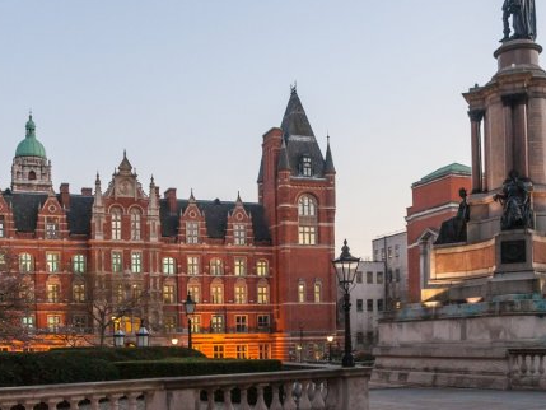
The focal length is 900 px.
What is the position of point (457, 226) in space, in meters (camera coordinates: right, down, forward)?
(6.32, 0.71, 31.19)

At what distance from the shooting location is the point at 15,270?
69.4 metres

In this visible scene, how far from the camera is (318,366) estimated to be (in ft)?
55.3

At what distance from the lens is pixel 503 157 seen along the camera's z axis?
30.6 meters

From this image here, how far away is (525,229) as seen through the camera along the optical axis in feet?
91.1

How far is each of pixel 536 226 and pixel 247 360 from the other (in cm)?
1288

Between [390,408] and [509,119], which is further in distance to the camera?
[509,119]

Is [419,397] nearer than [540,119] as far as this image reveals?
Yes

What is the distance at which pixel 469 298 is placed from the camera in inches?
1136

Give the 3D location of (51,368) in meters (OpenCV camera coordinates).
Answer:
(-4.07, 3.01, 16.59)

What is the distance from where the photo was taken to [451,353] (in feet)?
86.9

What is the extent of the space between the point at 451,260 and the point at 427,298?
1628 millimetres

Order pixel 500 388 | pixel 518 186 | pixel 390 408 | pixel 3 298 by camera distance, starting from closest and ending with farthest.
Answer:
pixel 390 408 → pixel 500 388 → pixel 518 186 → pixel 3 298

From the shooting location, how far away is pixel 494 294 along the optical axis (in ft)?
90.8

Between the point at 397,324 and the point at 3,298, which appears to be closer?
the point at 397,324

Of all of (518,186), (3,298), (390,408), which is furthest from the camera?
(3,298)

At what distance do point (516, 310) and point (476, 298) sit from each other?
310cm

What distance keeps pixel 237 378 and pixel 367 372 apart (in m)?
2.90

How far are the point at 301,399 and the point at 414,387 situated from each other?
12.5m

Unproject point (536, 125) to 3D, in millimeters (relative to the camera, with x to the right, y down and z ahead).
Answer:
(8789, -2661, 30356)

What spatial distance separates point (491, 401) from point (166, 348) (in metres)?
14.0

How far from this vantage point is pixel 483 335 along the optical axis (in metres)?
26.2

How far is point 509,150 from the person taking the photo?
30.5 meters
